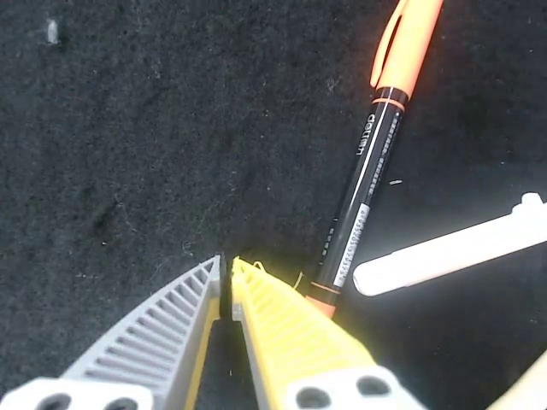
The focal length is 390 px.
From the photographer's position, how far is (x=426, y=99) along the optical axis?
145 millimetres

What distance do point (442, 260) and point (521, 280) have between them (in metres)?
0.031

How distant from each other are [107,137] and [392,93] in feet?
0.338

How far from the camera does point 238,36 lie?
0.480 feet

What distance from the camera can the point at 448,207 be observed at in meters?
0.143

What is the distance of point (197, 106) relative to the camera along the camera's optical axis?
143 millimetres

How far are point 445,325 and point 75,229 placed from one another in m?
0.136

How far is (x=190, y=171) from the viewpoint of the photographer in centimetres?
14.1

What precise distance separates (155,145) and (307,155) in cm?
5.5

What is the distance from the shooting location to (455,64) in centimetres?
14.7

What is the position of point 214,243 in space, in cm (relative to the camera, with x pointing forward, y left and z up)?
(13.9, 1.8, -1.6)

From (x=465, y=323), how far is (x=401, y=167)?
0.060 meters

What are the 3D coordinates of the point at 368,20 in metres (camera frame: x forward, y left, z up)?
(0.148, -0.040, 0.068)

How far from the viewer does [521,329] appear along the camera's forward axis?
13.9 cm

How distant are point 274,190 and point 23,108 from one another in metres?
0.097

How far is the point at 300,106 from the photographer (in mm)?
144

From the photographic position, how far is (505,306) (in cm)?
14.0

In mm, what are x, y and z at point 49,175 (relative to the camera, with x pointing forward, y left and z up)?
(141, 77, 9)
